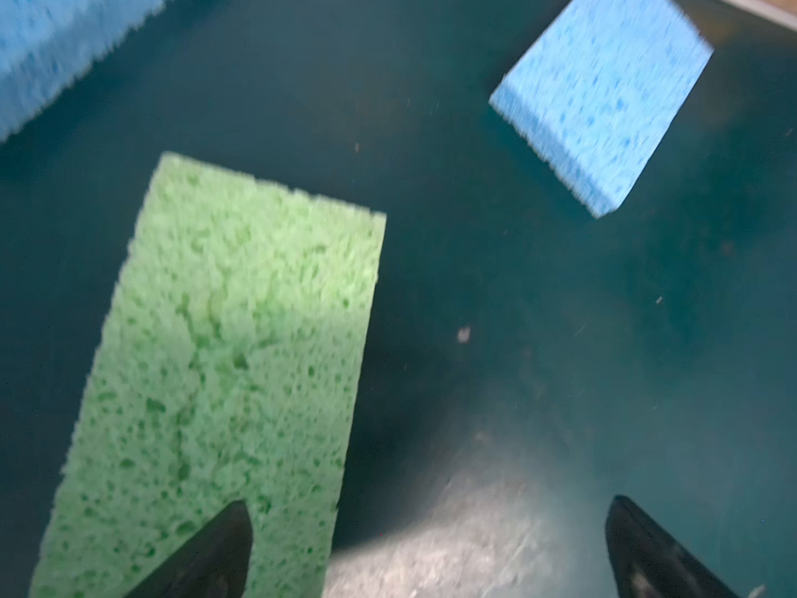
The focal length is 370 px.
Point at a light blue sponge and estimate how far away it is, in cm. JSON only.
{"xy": [594, 92], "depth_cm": 16.8}
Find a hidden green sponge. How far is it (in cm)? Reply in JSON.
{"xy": [217, 404], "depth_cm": 10.1}
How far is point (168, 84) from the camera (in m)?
0.131
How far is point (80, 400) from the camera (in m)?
0.111
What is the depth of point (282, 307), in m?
0.112
